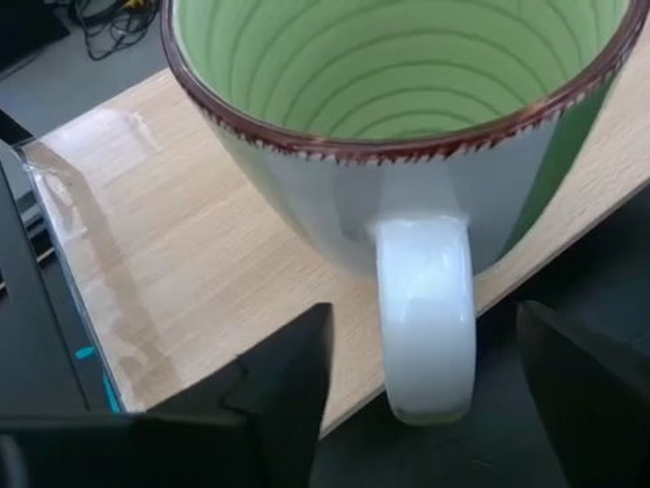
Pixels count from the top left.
Using screen coordinates where y increases downward, is the dy needed to move a cursor from the handle to the lime-green mug negative or positive?
Answer: negative
If pixel size alone were used to judge real size, would that method underestimate or overestimate the handle relative to the lime-green mug?
Answer: overestimate
To touch the lime-green mug, would the camera have to travel farther than the handle is from it?
Answer: yes
If a banner gradually covered the image from the top down, which of the handle or the lime-green mug would be hidden first?
Answer: the lime-green mug
